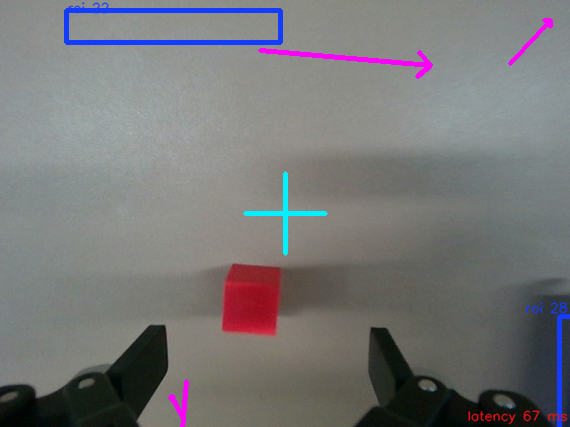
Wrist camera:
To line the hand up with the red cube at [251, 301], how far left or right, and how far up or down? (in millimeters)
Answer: Left by 10 millimeters, then up by 12 millimeters.
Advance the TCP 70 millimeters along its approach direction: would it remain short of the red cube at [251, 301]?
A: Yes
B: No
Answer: B
